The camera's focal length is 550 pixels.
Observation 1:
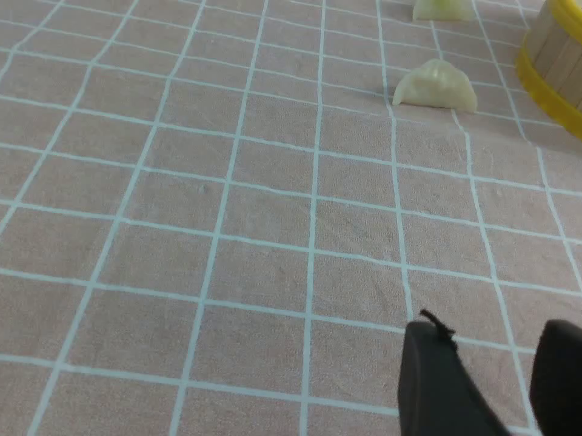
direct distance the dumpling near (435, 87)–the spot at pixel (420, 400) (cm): 33.2
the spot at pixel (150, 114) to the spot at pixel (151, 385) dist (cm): 17.3
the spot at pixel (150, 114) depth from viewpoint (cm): 32.4
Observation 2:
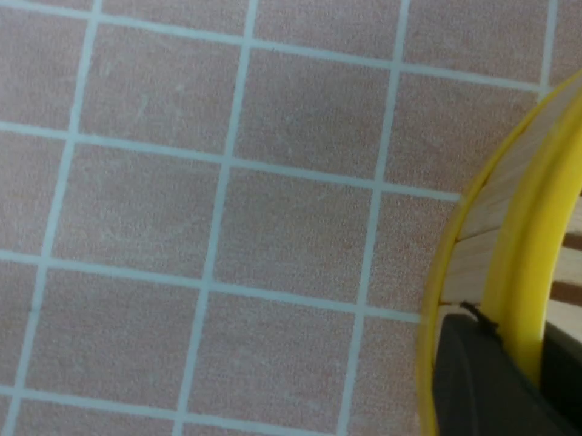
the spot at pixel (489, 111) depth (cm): 17.9
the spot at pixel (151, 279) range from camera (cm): 16.6
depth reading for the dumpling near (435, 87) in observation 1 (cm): 38.7
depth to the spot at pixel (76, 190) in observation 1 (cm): 27.2
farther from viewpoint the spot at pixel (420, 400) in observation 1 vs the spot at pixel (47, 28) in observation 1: spot at pixel (47, 28) in observation 1
